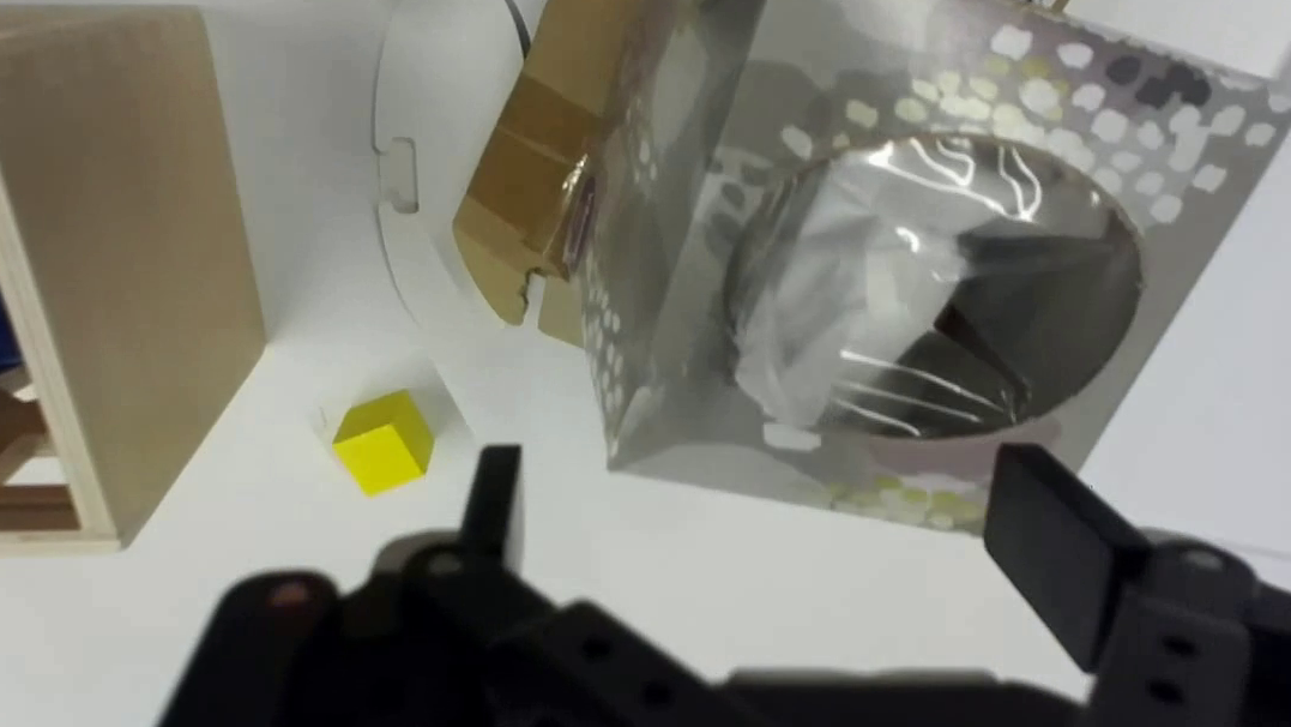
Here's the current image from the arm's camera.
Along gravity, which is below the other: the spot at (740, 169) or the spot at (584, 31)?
the spot at (584, 31)
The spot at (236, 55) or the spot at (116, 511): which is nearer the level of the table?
the spot at (236, 55)
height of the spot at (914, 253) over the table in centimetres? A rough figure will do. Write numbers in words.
seventeen centimetres
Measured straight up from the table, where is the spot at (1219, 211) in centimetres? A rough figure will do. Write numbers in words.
seventeen centimetres
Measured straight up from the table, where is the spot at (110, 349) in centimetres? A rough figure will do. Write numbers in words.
eleven centimetres
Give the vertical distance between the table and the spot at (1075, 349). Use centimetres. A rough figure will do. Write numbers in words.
seventeen centimetres
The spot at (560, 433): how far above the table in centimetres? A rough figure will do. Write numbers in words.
zero centimetres
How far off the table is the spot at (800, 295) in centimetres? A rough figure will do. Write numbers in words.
eighteen centimetres
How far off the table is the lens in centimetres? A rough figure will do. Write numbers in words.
thirty-four centimetres
